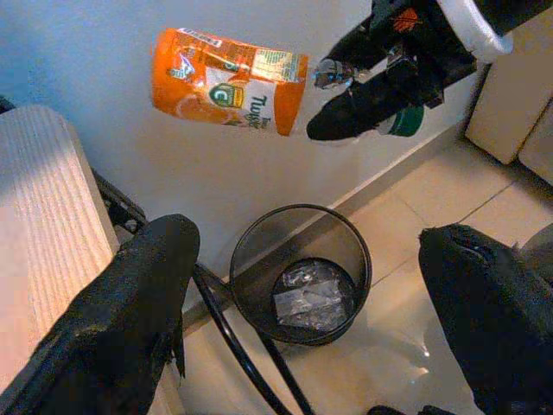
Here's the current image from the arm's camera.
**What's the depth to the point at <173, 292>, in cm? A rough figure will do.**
8 cm

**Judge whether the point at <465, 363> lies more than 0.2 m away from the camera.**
no

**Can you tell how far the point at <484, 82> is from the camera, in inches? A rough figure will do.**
33 in

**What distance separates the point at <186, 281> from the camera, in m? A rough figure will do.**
0.09 m

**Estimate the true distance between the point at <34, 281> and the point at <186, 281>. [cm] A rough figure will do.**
14 cm

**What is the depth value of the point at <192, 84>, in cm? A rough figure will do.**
22 cm

